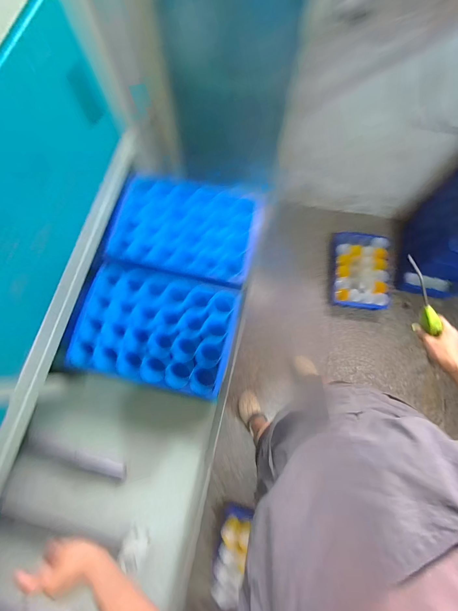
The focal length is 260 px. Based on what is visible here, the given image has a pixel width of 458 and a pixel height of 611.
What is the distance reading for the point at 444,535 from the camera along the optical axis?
0.544ft

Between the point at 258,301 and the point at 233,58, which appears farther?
the point at 258,301

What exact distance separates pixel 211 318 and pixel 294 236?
1.08m

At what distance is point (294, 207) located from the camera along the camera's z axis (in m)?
1.49

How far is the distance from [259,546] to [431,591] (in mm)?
141

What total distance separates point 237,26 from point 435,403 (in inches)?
66.65

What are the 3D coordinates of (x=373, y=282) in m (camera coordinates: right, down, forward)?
(0.741, -0.116, 1.311)

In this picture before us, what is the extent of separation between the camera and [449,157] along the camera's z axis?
108.0 cm

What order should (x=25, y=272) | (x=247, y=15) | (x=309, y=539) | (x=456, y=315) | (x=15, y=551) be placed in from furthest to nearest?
(x=456, y=315) → (x=247, y=15) → (x=15, y=551) → (x=25, y=272) → (x=309, y=539)

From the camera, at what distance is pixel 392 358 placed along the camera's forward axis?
129.2 cm

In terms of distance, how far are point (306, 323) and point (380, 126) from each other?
980 millimetres

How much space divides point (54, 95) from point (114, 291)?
0.41 metres

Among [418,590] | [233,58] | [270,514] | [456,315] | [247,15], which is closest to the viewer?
[418,590]

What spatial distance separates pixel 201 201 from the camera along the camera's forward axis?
0.76 meters

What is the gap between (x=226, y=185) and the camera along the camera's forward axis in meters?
1.18

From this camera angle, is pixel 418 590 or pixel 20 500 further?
pixel 20 500

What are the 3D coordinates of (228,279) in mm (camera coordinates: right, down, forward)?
(-1, -71, 698)

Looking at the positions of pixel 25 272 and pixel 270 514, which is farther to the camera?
pixel 25 272

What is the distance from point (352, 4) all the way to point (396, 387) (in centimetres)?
141.9

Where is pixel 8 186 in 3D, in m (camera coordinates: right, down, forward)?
(-0.383, -0.206, 0.446)

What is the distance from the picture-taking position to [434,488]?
18.9 cm

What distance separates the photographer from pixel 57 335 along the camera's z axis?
604 millimetres

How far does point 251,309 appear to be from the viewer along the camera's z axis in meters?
1.34
